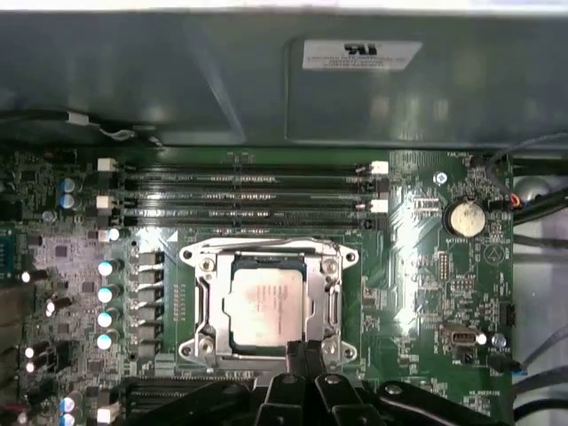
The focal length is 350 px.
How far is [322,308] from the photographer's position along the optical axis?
199mm

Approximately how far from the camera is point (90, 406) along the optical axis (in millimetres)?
205

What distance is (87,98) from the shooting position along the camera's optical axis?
139 millimetres

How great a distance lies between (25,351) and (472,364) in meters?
0.27

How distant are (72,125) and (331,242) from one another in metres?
0.15

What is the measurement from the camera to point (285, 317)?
0.20 m

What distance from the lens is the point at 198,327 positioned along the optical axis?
0.20 meters

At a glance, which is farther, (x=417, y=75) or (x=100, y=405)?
(x=100, y=405)

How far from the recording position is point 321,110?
0.15m

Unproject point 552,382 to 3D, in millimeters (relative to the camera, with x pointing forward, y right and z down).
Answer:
(168, 130, 80)

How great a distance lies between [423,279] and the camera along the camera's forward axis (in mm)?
207

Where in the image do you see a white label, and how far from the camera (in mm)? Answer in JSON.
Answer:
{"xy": [363, 53], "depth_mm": 95}

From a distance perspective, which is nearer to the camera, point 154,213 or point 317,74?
point 317,74

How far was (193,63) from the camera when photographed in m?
0.10

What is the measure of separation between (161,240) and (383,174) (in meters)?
0.13

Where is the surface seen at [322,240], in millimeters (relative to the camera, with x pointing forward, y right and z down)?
(205, 23, 13)

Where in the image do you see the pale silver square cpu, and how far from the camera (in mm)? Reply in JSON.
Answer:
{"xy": [267, 306], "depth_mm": 198}

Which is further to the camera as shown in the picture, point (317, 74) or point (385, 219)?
point (385, 219)

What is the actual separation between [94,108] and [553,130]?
0.707ft
